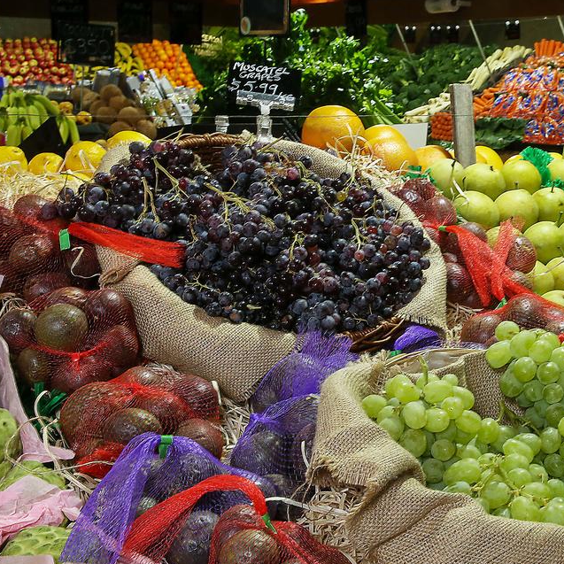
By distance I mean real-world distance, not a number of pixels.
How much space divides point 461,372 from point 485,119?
3853mm

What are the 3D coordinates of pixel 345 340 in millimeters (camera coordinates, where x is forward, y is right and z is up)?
(1909, 155, -142)

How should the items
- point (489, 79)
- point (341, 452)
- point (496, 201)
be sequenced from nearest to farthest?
point (341, 452) < point (496, 201) < point (489, 79)

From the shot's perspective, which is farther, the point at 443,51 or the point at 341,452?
the point at 443,51

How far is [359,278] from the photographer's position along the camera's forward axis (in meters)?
2.08

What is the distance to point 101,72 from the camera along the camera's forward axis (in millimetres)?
5191

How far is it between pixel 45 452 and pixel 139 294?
1.76 feet

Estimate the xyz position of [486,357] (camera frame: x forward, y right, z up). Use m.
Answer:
(1.51, 0.39, -0.14)

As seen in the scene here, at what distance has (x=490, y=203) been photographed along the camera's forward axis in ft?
9.21

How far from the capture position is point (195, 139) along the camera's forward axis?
8.04 ft

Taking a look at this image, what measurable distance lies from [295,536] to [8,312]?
3.45 ft

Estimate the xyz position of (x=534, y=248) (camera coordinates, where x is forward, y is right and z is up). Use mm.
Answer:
(2578, 827, 110)

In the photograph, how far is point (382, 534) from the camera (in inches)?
44.0

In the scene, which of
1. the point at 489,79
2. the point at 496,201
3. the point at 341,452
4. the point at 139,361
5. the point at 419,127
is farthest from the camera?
the point at 489,79

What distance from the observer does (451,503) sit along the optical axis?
3.66 ft

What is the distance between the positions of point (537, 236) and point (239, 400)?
1305 mm

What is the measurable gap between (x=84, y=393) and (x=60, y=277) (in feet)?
1.90

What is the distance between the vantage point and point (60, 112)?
5.42 m

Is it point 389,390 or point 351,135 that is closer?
point 389,390

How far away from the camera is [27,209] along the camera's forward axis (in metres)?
2.32

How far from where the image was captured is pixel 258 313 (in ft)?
6.63

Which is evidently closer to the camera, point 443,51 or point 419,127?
point 419,127

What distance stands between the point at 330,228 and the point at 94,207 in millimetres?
664
